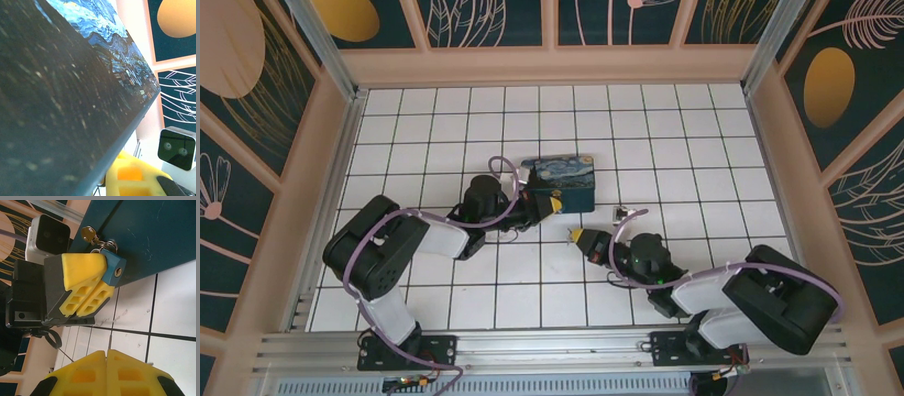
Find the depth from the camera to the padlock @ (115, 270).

13.1 centimetres.

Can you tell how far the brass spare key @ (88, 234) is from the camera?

13.8 centimetres.

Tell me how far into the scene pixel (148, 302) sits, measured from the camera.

21.7 centimetres.

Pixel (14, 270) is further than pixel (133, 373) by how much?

9.3 centimetres.

